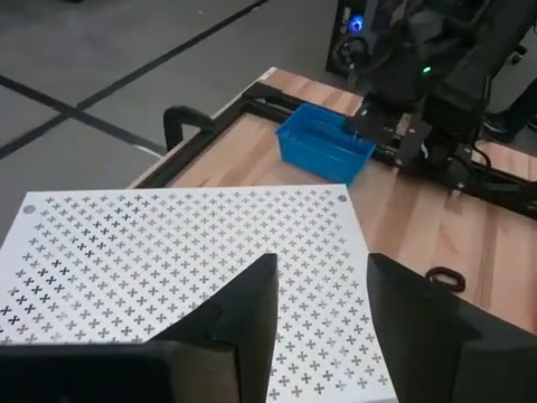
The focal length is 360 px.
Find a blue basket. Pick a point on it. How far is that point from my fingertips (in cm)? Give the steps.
Where the fingertips would meet: at (327, 268), depth ~ 11.0 cm
Blue basket: at (340, 146), depth ~ 66.5 cm
Forward = object depth - fingertip depth = 66.5 - 11.0 = 55.5 cm
Right of the fingertips ~ 7.5 cm
Down from the fingertips ~ -12.7 cm
Total distance = sqrt(forward**2 + right**2 + down**2) = sqrt(55.5**2 + 7.5**2 + (-12.7)**2) = 57.4 cm
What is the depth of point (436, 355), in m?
0.07
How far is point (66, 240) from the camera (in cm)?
31.3
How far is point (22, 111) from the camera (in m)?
2.06
